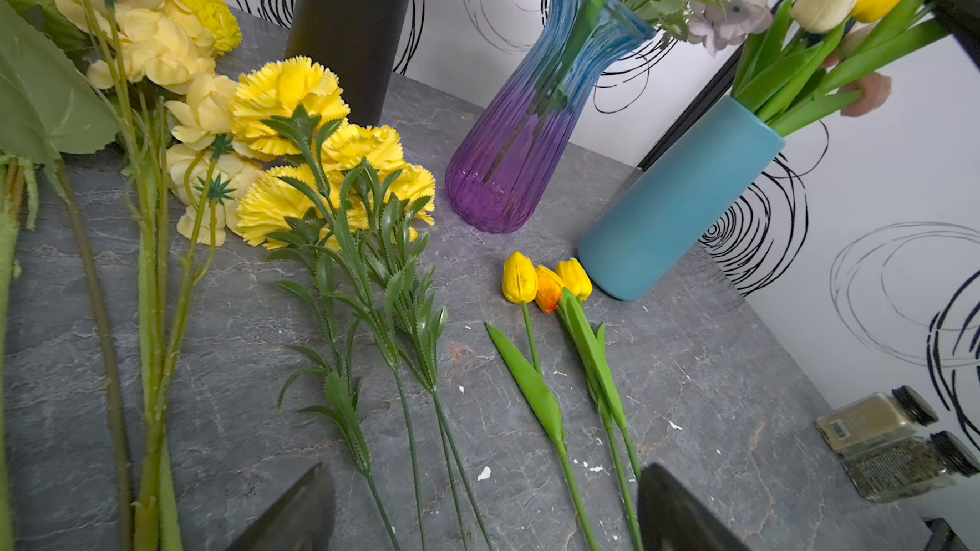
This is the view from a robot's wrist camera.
Input: i need the depth for the vase at (501, 167)
No need to be exact. Tell me briefly.
Output: The vase at (501, 167) sits about 36 centimetres away.
Input: Forward gap along the approach axis between gripper tips and the yellow-orange tulip at (519, 273)? No need to be exact. Tell me briefly.
Output: Estimated 24 centimetres.
Input: Say whether the vase at (501, 167) is left of the gripper.
Output: no
Input: Work out how far left or right the yellow-orange tulip at (519, 273) is from the claw. No need to be exact. Tell me briefly.
Output: About 3 centimetres right.
